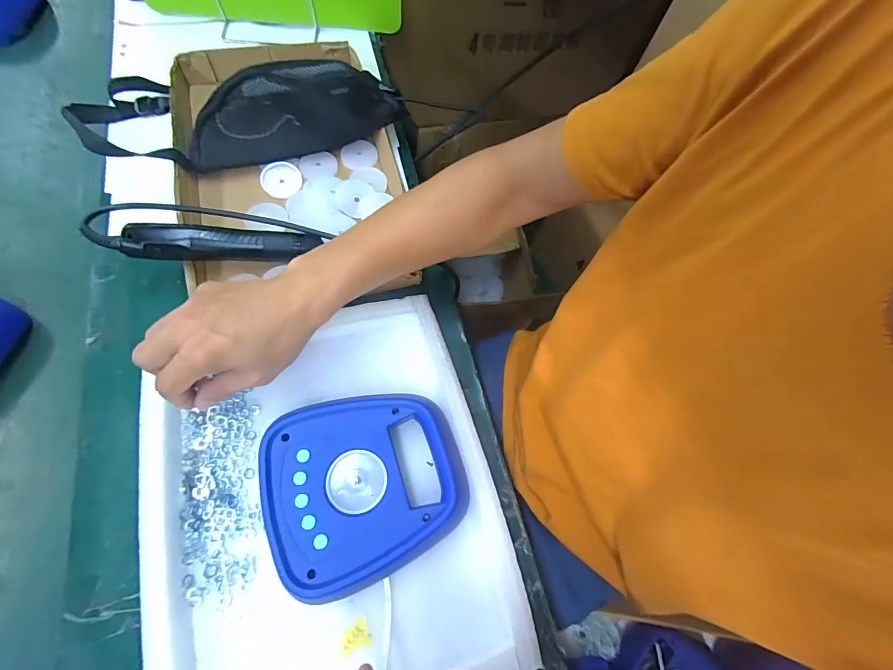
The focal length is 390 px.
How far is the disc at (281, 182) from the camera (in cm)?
51.3
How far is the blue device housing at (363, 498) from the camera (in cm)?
34.7
